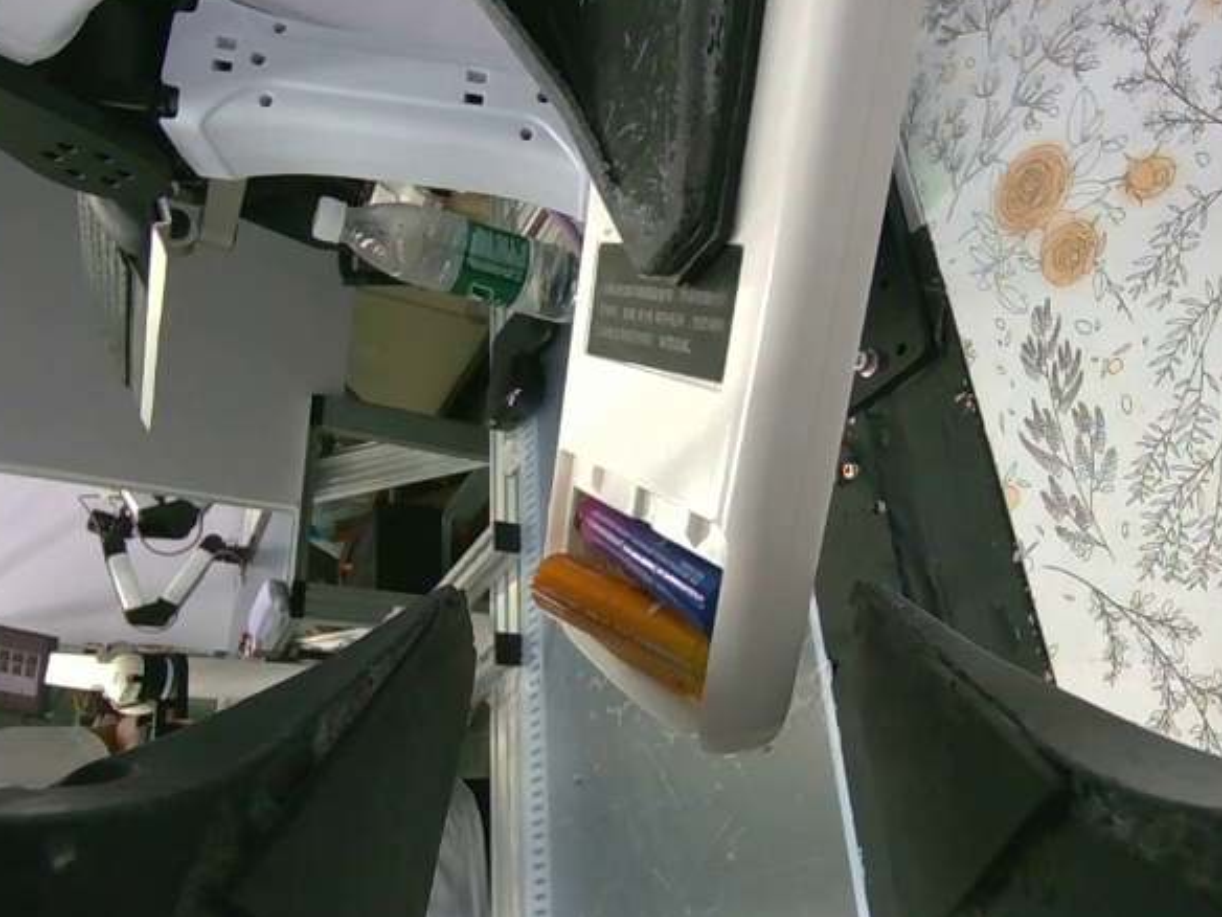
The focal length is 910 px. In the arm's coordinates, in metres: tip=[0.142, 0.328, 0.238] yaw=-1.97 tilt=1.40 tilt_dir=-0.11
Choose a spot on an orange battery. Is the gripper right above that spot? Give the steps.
Orange battery: at (599, 601)
Going straight down, the gripper lands at: (660, 596)
Gap right in the picture: about 0.003 m
Gap up in the picture: about -0.003 m
Picture right, in the arm's axes = (cos(yaw), sin(yaw)) = (cos(-1.97), sin(-1.97)) = (-0.389, -0.921)
Picture up, in the arm's axes = (-sin(yaw), cos(yaw)) = (0.921, -0.389)
Move = gap right * picture right + gap up * picture up = 0.003 * (-0.389, -0.921) + (-0.003) * (0.921, -0.389) = (-0.004, -0.002) m
Goal = tip + move = (0.142, 0.328) + (-0.004, -0.002) = (0.138, 0.326) m
Distance to move = sqrt((-0.004)^2 + (-0.002)^2) = 0.004 m
Lined up (within 0.02 m)? 0.004 < 0.02, so yes
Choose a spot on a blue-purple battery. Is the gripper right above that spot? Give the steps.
Blue-purple battery: at (653, 560)
Going straight down, the gripper lands at: (660, 596)
Gap right in the picture: about 0.018 m
Gap up in the picture: about 0.000 m
Picture right, in the arm's axes = (cos(yaw), sin(yaw)) = (cos(-1.97), sin(-1.97)) = (-0.389, -0.921)
Picture up, in the arm's axes = (-sin(yaw), cos(yaw)) = (0.921, -0.389)
Move = gap right * picture right + gap up * picture up = 0.018 * (-0.389, -0.921) + 0.000 * (0.921, -0.389) = (-0.007, -0.017) m
Goal = tip + move = (0.142, 0.328) + (-0.007, -0.017) = (0.135, 0.311) m
Distance to move = sqrt((-0.007)^2 + (-0.017)^2) = 0.018 m
Lined up (within 0.02 m)? 0.018 < 0.02, so yes
